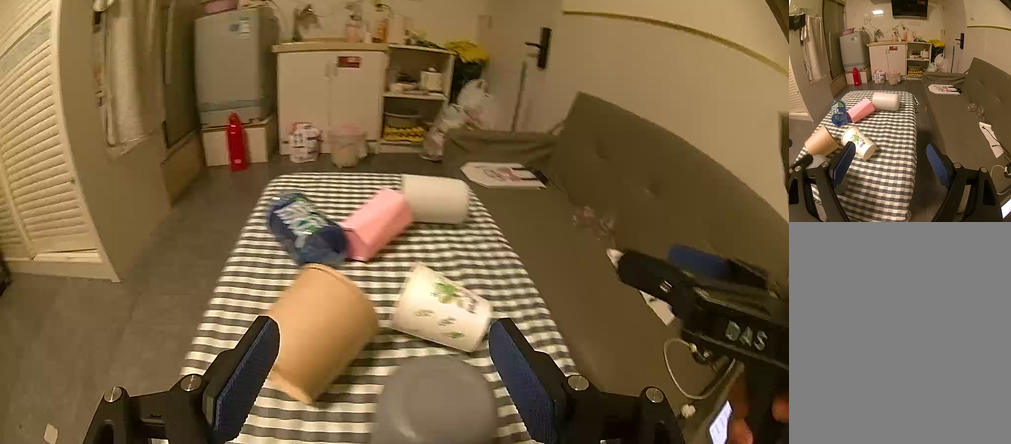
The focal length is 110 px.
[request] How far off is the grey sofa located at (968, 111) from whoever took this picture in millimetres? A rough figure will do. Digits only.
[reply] 783
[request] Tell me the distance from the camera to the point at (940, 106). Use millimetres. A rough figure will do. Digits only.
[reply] 825
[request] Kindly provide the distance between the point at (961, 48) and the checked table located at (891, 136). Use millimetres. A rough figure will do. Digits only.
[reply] 1629
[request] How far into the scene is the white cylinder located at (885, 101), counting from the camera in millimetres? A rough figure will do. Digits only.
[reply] 406
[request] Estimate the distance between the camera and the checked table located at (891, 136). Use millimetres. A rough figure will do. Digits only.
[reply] 328
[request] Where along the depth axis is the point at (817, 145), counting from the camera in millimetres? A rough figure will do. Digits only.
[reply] 209
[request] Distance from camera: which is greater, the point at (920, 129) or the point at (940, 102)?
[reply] point at (920, 129)
